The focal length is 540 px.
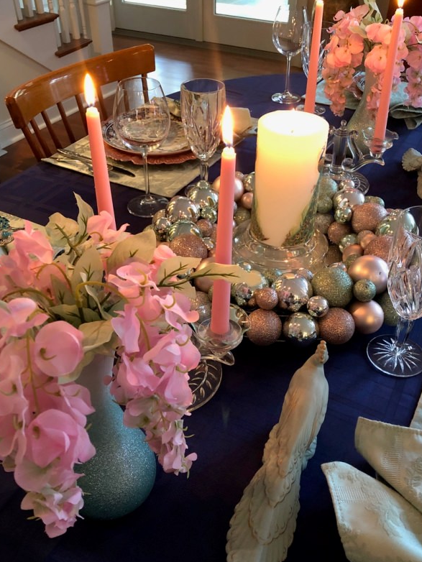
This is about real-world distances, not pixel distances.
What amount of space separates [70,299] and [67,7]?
3095 mm

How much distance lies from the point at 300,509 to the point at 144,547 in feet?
0.49

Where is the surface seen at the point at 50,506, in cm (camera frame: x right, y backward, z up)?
(-10, -34, -14)

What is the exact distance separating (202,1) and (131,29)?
0.69m

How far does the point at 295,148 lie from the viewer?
0.66 metres

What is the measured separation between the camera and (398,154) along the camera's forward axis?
1.14 m

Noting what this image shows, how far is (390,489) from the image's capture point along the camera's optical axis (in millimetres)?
499

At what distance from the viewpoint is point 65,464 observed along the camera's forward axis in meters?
0.34

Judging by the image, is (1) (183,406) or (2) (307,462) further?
(2) (307,462)

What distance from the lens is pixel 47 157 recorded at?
1.16 metres

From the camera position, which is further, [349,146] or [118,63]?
[118,63]

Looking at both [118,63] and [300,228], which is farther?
[118,63]

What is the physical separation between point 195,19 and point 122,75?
2.88 metres

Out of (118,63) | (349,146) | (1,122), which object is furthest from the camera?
(1,122)

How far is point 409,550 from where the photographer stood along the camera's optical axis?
0.43 m

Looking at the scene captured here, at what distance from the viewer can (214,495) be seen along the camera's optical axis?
528mm

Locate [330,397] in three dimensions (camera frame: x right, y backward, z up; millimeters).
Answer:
(139, -628, -135)

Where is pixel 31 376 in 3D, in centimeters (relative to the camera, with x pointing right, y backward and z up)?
(-11, -34, -6)

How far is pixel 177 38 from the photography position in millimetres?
4145

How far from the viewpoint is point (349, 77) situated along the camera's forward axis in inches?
41.2

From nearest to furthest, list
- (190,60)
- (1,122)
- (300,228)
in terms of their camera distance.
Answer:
(300,228), (1,122), (190,60)

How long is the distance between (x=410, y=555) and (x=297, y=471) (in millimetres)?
112

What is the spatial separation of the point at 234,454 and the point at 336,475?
0.11 meters
